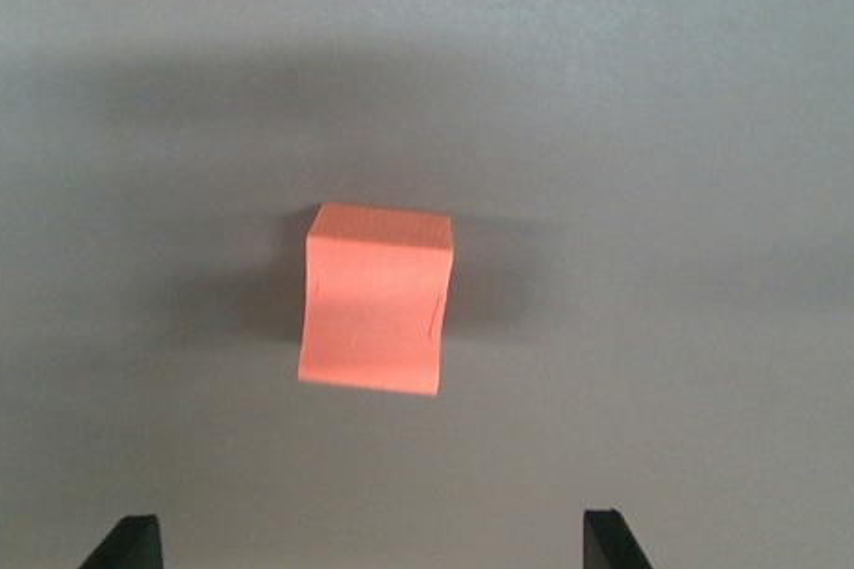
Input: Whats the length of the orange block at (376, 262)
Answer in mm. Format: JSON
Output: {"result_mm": 78}
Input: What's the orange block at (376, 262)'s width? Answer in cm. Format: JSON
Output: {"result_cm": 5.5}
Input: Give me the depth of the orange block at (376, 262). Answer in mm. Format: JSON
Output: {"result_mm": 291}
